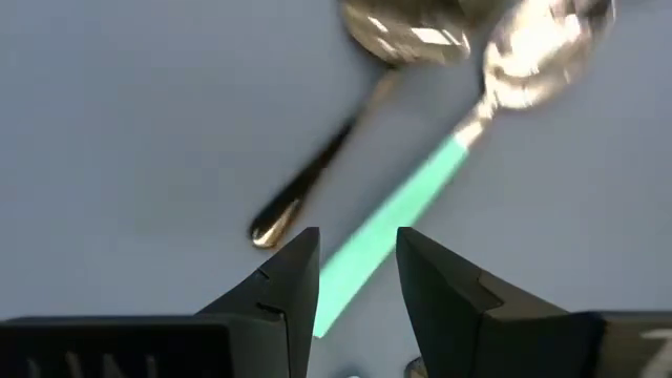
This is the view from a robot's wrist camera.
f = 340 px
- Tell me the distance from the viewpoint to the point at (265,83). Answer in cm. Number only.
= 15.4
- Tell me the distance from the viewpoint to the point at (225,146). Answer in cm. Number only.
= 15.8
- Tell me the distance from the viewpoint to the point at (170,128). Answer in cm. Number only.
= 15.4
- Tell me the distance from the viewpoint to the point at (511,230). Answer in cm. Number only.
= 18.2
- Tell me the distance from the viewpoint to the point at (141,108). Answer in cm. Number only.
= 15.1
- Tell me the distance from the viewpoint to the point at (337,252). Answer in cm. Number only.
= 17.4
